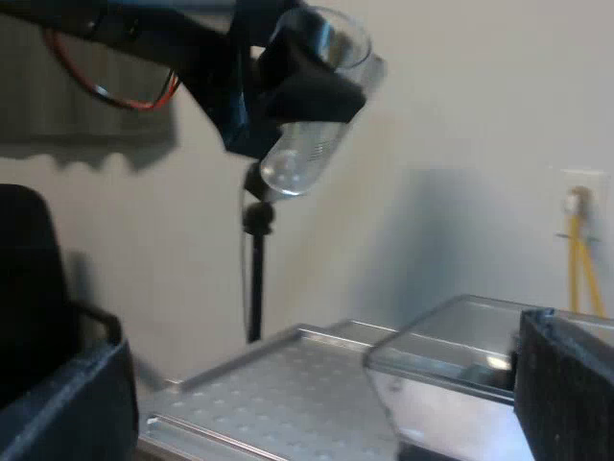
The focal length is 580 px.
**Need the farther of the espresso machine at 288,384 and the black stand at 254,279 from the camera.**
the black stand

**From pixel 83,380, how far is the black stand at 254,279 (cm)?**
101 centimeters

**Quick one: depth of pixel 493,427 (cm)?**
28 centimeters

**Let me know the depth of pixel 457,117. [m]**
1.18 meters

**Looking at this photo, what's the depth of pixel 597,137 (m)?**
1.04 meters

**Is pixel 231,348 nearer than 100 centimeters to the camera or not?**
no

